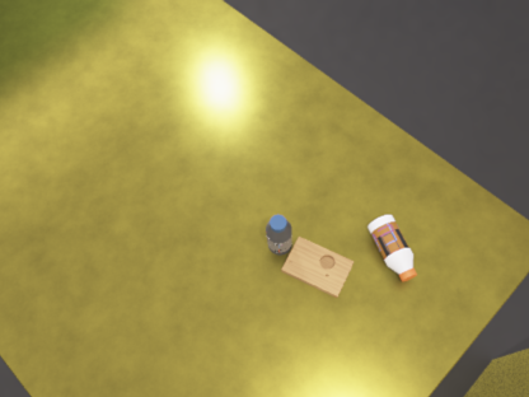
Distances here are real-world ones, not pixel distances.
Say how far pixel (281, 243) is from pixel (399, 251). 9 in
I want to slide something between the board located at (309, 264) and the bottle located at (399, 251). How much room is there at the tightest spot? 2 in
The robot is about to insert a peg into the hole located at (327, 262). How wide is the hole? 1 in
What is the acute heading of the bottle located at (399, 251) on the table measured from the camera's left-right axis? 69 deg
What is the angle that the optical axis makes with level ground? 63 deg
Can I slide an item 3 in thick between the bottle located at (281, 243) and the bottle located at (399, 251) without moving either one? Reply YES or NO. YES
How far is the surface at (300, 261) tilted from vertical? 90 deg
